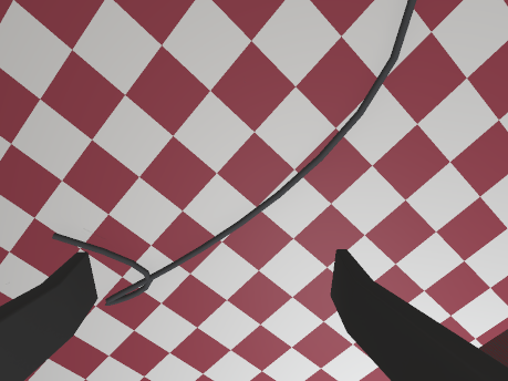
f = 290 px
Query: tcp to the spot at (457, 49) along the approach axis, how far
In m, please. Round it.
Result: 0.09 m
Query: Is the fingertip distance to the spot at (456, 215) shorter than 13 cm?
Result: no
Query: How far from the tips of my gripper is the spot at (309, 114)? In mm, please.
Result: 119 mm
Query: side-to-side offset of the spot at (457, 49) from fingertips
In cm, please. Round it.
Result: right 14 cm
